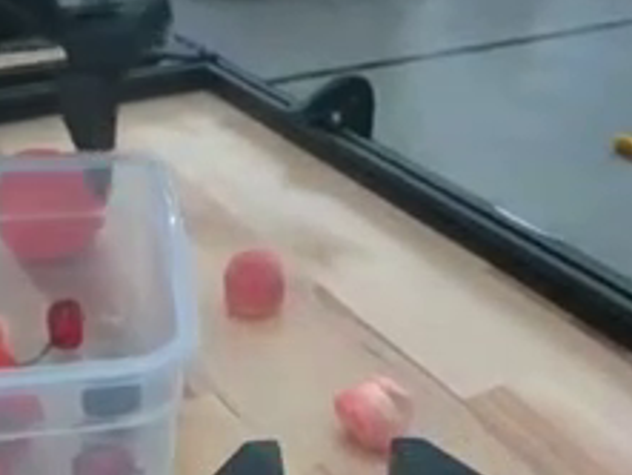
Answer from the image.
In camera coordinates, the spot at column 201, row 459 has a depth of 36.3 cm.
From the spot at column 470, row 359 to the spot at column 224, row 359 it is 11.5 cm.
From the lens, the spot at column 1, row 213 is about 41.1 cm away.
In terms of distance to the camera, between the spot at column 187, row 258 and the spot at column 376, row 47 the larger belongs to the spot at column 376, row 47.
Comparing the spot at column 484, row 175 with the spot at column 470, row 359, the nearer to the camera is the spot at column 470, row 359.
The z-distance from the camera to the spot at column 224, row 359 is 42.9 cm.
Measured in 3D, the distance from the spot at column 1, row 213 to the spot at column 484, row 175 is 253.9 cm.
